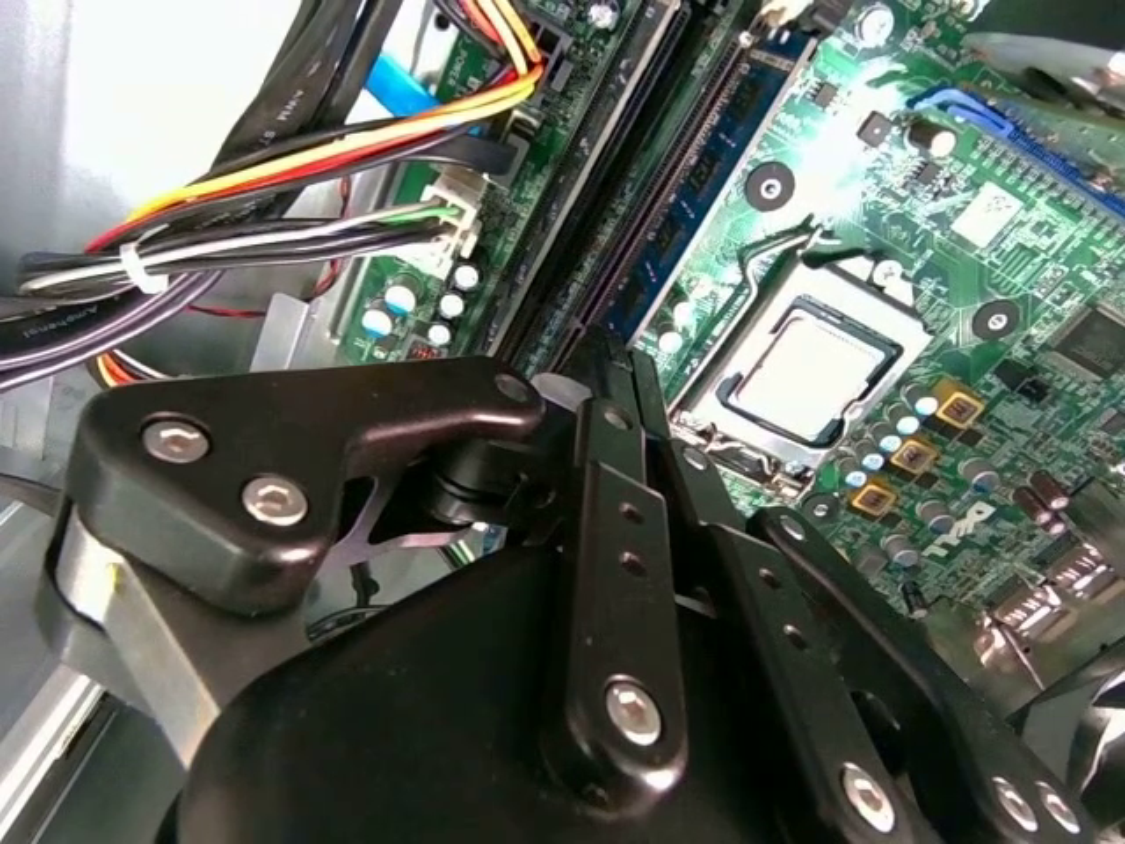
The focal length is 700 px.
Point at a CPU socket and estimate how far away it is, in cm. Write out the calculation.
Pixel: (812, 373)
Endpoints: (747, 445), (869, 284)
Span in the image = sqrt((869 - 747)^2 + (445 - 284)^2) = 202 px
Actual span ≈ 5.5 cm
Depth = focal length * actual span / span in the image = 700 * 5.5 / 202 = 19.1 cm
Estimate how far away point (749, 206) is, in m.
0.17
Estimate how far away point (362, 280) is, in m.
0.18
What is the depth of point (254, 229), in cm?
12.4
